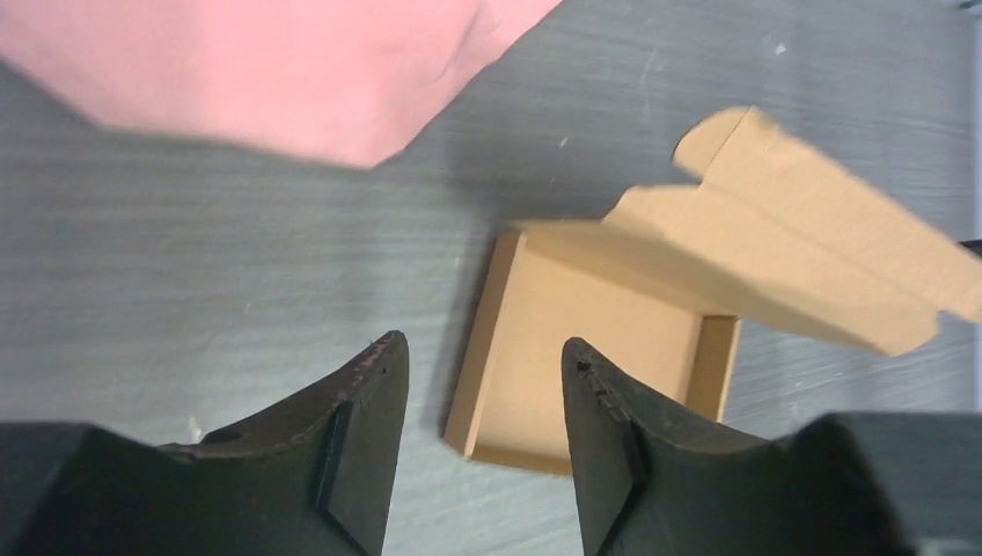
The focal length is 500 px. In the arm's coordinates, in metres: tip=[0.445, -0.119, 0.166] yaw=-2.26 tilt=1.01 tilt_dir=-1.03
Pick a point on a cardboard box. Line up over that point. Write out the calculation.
Cardboard box: pixel (778, 246)
Spot straight below the gripper: (361, 325)
Error right in the picture ~ 0.139 m
Error up in the picture ~ 0.037 m
Picture right, in the arm's axes = (cos(yaw), sin(yaw)) = (cos(-2.26), sin(-2.26)) = (-0.636, -0.772)
Picture up, in the arm's axes = (-sin(yaw), cos(yaw)) = (0.772, -0.636)
Move = error right * picture right + error up * picture up = 0.139 * (-0.636, -0.772) + 0.037 * (0.772, -0.636) = (-0.060, -0.131) m
Target = tip + move = (0.445, -0.119) + (-0.060, -0.131) = (0.385, -0.250) m
Distance to move = sqrt((-0.060)**2 + (-0.131)**2) = 0.144 m
Already lined up (within 0.02 m)? 0.144 >= 0.02, so no
